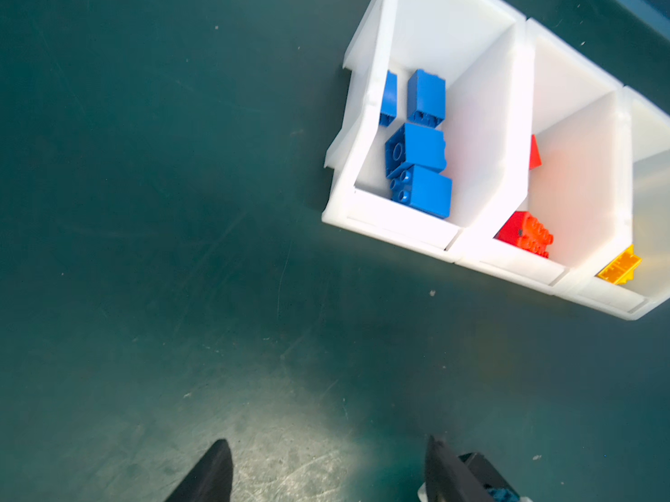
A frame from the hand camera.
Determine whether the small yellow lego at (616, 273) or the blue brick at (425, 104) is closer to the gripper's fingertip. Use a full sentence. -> Among the small yellow lego at (616, 273) and the blue brick at (425, 104), the end effector's fingertips are closer to the blue brick.
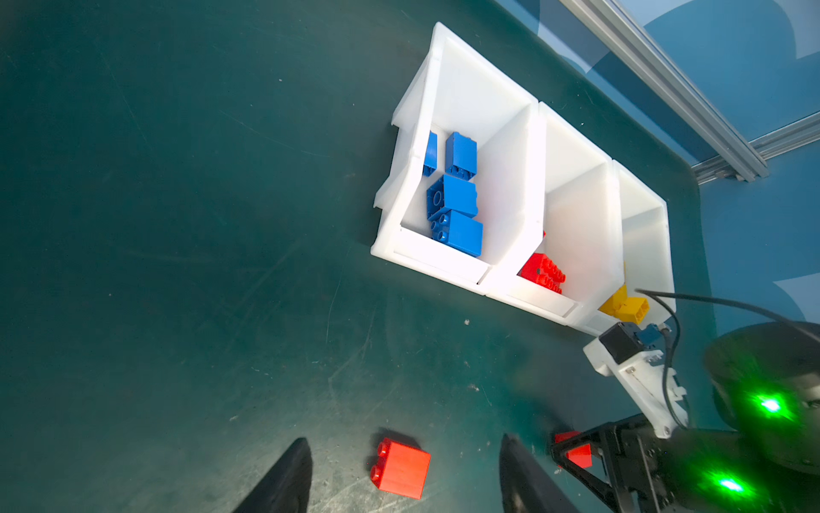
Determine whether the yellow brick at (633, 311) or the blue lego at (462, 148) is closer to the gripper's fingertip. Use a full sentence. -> Among the yellow brick at (633, 311) and the blue lego at (462, 148), the end effector's fingertips are closer to the blue lego.
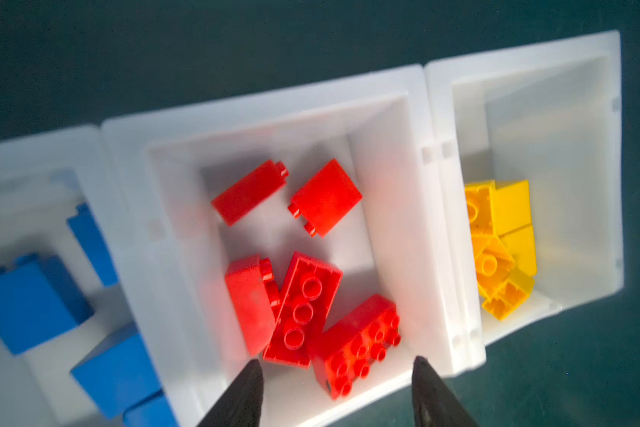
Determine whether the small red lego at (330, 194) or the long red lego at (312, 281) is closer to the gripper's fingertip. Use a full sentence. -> Among the small red lego at (330, 194) and the long red lego at (312, 281), the end effector's fingertips are closer to the long red lego.
